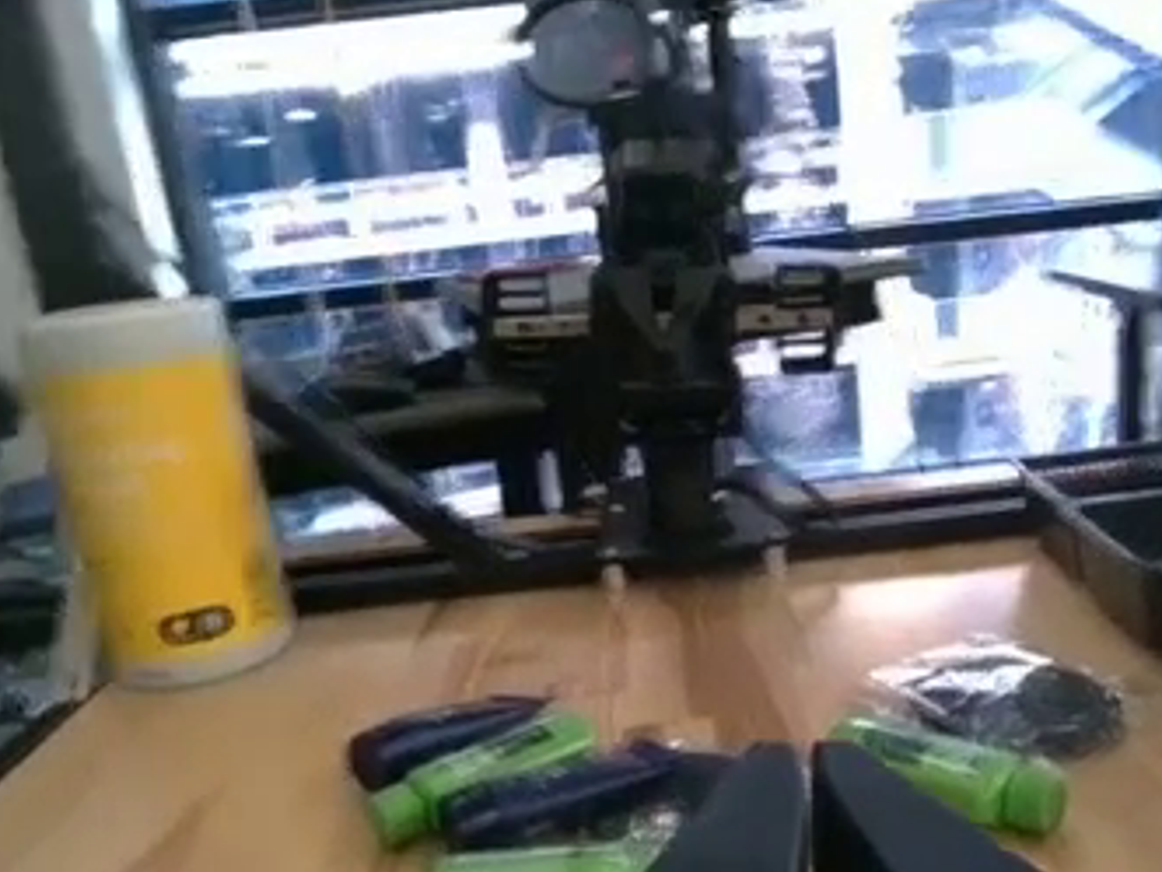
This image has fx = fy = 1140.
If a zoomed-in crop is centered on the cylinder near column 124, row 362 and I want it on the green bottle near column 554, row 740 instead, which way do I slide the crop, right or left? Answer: right
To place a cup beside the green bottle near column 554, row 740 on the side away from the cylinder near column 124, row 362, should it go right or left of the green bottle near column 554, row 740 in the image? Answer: right
